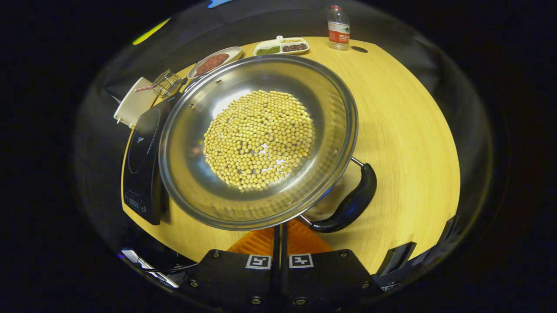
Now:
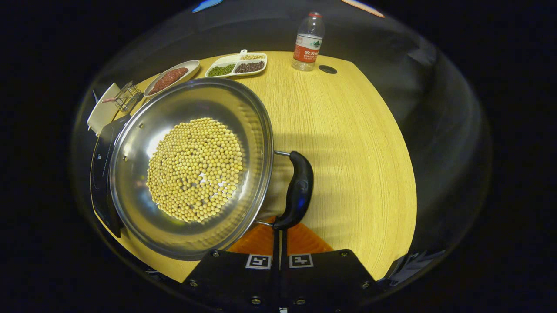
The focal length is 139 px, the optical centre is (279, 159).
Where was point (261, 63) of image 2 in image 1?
[303, 45]
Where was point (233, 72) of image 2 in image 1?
[282, 51]
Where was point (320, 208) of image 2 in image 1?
[390, 149]
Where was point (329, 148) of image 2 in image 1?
[384, 105]
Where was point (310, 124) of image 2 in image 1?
[364, 87]
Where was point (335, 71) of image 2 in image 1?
[365, 50]
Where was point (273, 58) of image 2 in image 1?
[310, 41]
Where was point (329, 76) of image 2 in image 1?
[363, 54]
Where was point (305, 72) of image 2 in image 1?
[343, 51]
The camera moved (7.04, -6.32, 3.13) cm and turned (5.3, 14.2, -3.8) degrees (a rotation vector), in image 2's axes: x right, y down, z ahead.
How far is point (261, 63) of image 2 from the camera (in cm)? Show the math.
Match in image 1: (303, 45)
Lens distortion: too large to triangulate
Depth by eye ≈ 28.4 cm
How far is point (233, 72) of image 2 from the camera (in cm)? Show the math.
Match in image 1: (282, 51)
Lens distortion: too large to triangulate
Depth by eye ≈ 26.1 cm
